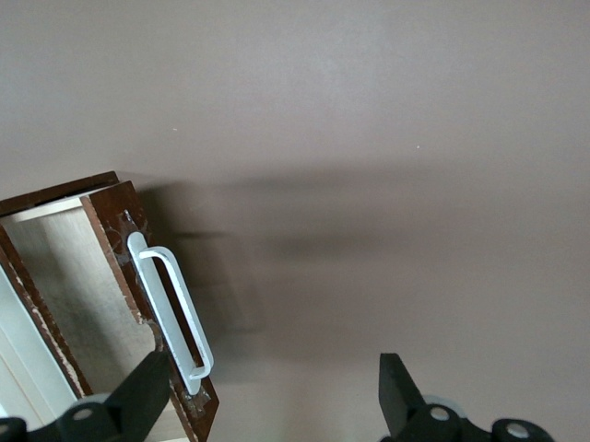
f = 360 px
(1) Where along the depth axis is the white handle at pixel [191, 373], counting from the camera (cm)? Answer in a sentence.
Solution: The distance between the camera and the white handle comes out to 43.0 centimeters.
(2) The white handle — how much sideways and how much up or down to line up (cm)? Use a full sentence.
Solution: In its own frame, the gripper should go toward the white handle by 11.5 centimeters to the left and 16.8 centimeters down.
